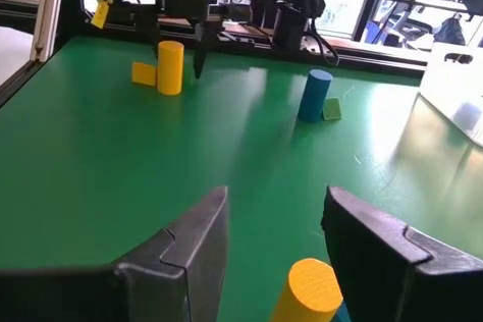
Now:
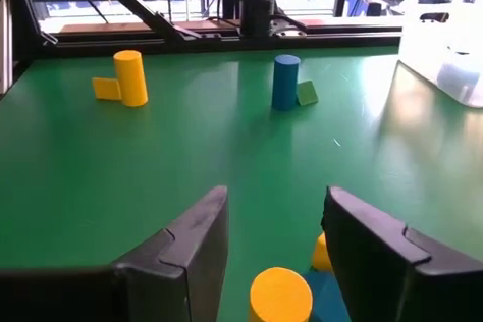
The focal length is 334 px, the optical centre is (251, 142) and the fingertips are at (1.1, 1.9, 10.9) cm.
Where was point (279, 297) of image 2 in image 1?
[314, 283]
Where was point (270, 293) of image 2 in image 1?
[306, 279]
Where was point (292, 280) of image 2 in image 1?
[324, 270]
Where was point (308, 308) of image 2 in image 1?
[338, 296]
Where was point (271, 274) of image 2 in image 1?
[306, 263]
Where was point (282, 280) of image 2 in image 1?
[315, 269]
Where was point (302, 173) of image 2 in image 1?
[321, 183]
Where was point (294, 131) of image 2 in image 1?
[316, 144]
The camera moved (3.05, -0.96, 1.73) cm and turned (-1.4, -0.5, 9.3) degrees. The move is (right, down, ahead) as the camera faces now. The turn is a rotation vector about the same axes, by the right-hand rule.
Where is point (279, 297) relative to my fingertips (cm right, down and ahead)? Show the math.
In image 1: (314, 283)
Lens distortion: small
Without the rotation = (314, 283) rotated by (1.4, 0.5, -9.3) degrees = (338, 262)
Disparity in x = 338 - 279 = 59 px
Pixels from centre = 338 - 251 = 87 px
Depth = (focal length * move right - pixels from centre * move ahead) / disparity = (334 * 3.05 - 87 * 1.73) / 59 = (1018.7 - 150.51) / 59 = 868.19 / 59 = 14.7 cm
Right of the camera = (x - centre x) * depth / focal length = (279 - 251) * 14.7 / 334 = 1.2 cm
Down from the camera = (y - centre y) * depth / focal length = (297 - 142) * 14.7 / 334 = 6.8 cm
From the fingertips = (right, down, depth) - fingertips = (1.2, 6.8, 14.7) - (1.1, 1.9, 10.9) = (0.1, 4.9, 3.8) cm
Between the fingers? no
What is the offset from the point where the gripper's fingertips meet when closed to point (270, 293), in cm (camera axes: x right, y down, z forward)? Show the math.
In image 1: (306, 279)
Lens distortion: small
Without the rotation = (306, 279) rotated by (1.4, 0.5, -9.3) degrees = (329, 259)
Disparity in x = 329 - 270 = 59 px
Pixels from centre = 329 - 251 = 78 px
Depth = (focal length * move right - pixels from centre * move ahead) / disparity = (334 * 3.05 - 78 * 1.73) / 59 = (1018.7 - 134.94) / 59 = 883.76 / 59 = 15.0 cm
Right of the camera = (x - centre x) * depth / focal length = (270 - 251) * 15.0 / 334 = 0.9 cm
Down from the camera = (y - centre y) * depth / focal length = (293 - 142) * 15.0 / 334 = 6.8 cm
From the fingertips = (right, down, depth) - fingertips = (0.9, 6.8, 15.0) - (1.1, 1.9, 10.9) = (-0.2, 4.9, 4.1) cm
Between the fingers? no
